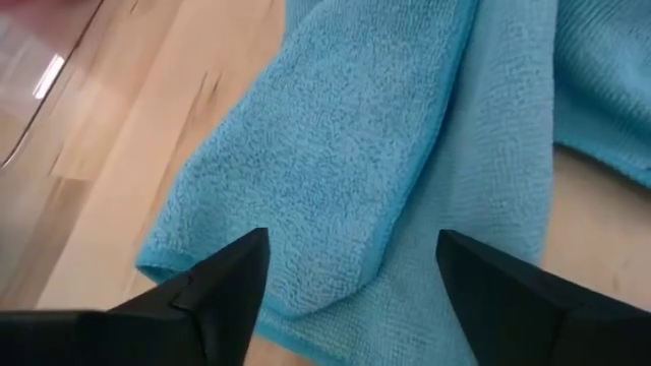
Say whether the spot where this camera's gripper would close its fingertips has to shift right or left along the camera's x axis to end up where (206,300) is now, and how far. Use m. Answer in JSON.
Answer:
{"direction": "left", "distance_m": 0.033}

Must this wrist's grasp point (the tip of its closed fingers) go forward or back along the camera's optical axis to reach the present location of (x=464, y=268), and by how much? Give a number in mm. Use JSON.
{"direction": "back", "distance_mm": 21}

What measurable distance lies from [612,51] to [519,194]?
72 mm

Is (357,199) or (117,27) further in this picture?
(117,27)

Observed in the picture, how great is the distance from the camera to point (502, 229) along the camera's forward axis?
101 millimetres

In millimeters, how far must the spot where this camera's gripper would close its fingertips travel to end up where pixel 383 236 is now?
26

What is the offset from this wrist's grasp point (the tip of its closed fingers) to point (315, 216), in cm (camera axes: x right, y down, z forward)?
(-1.5, -0.7, 2.7)

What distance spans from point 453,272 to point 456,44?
0.291ft

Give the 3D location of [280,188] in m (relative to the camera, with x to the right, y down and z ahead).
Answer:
(-0.020, 0.001, 0.140)

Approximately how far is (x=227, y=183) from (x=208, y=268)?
0.069m

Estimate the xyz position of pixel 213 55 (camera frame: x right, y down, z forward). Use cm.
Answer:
(-7.2, -8.2, 20.6)

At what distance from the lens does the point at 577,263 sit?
0.118 metres

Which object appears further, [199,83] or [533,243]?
[199,83]

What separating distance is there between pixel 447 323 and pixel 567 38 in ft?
0.373

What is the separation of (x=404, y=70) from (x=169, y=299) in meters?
0.122

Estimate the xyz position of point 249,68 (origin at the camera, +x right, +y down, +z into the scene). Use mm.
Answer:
(-46, -69, 193)

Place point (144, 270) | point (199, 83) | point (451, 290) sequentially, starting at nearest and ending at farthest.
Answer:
point (451, 290) → point (144, 270) → point (199, 83)

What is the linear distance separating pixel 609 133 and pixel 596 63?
0.089ft

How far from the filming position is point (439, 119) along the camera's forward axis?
0.131m

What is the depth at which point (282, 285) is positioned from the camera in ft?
0.424

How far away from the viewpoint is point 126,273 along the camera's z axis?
0.527ft

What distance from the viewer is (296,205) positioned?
0.455 feet

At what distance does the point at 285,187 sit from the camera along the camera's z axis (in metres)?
0.140

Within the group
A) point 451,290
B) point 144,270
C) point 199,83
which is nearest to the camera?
point 451,290

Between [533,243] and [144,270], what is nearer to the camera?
[533,243]

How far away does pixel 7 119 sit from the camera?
0.230m

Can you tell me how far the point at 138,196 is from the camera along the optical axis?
0.177 m
